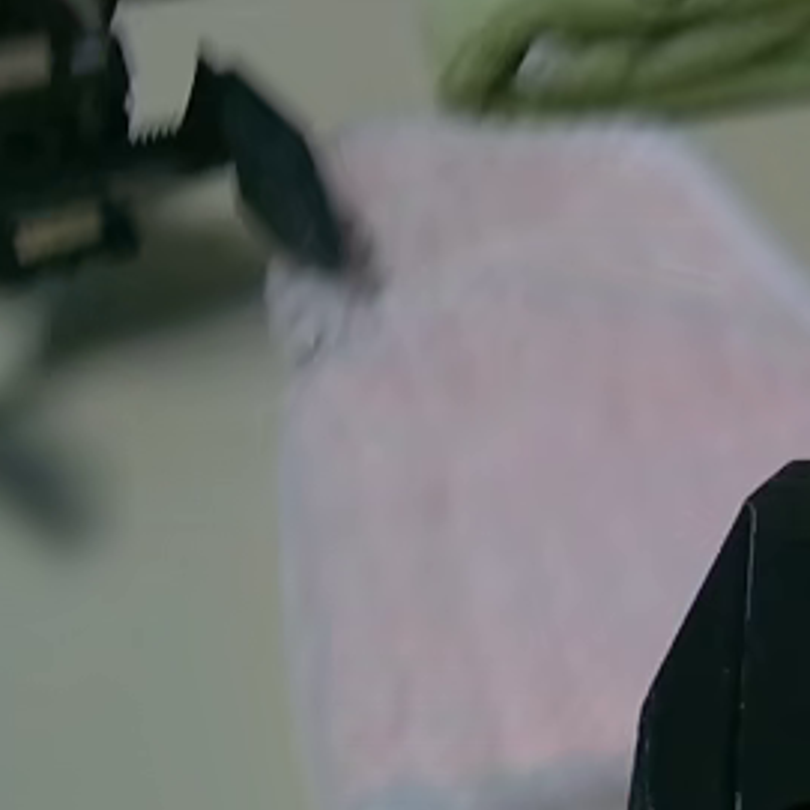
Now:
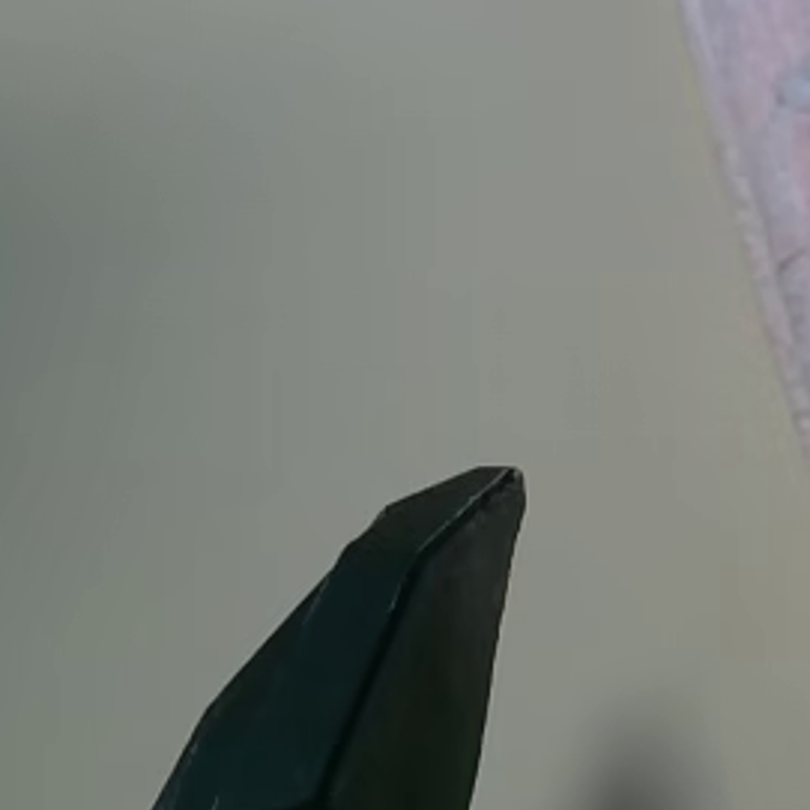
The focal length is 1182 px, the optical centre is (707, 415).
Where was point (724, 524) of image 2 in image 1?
out of view
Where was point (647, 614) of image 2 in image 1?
out of view
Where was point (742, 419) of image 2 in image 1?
out of view
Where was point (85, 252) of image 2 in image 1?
out of view
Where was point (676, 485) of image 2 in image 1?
out of view
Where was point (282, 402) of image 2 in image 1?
out of view
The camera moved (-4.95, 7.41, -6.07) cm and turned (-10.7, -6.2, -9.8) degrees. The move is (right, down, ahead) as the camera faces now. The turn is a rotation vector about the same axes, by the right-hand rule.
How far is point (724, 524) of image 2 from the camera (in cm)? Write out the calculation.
Same point in image 1: out of view, so can't triangulate
Depth ≈ 17.8 cm
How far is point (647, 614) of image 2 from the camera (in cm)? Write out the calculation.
Same point in image 1: out of view, so can't triangulate
Depth ≈ 16.8 cm
